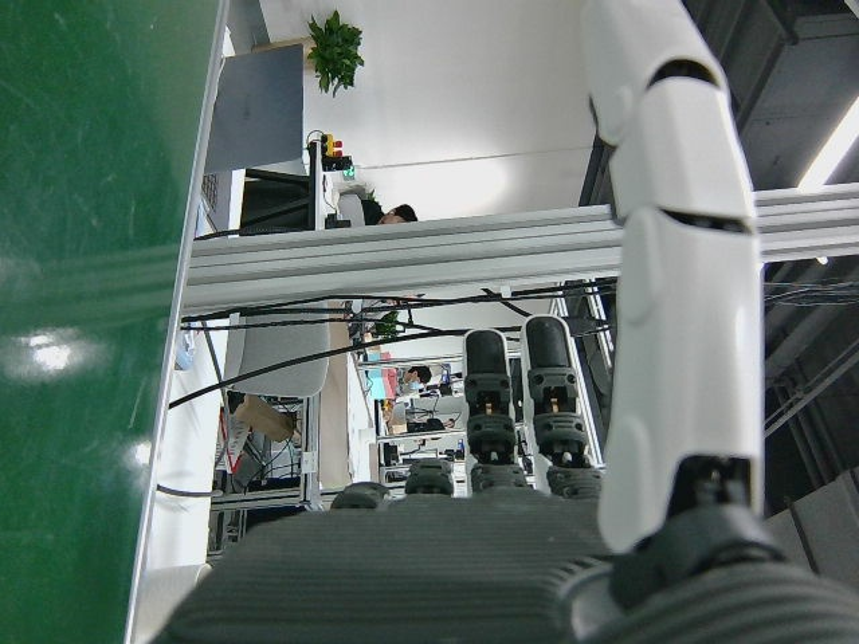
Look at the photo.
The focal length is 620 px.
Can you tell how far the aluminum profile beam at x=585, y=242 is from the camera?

53.1 centimetres

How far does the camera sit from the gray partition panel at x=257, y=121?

119.9 centimetres

